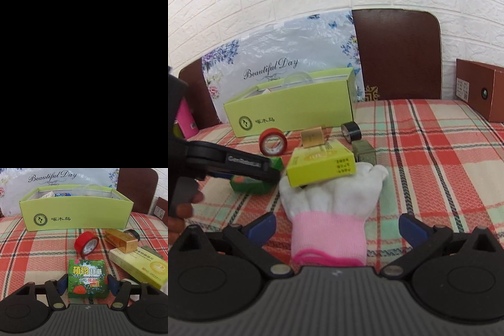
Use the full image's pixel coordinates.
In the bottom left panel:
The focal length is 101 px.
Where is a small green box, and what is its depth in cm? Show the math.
Position in the image: (88, 279)
Edges: (68, 278), (107, 278)
Span in pixels = 107 - 68 = 39 px
Actual span ≈ 5.4 cm
Depth = focal length · actual span / span in pixels = 101 · 5.4 / 39 = 14.0 cm
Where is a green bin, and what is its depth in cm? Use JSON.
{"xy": [76, 214], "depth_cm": 22.3}
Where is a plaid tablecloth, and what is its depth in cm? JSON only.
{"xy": [22, 257], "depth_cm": 17.8}
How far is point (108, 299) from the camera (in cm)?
14.3
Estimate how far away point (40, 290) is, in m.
0.087
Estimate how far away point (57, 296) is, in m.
0.071
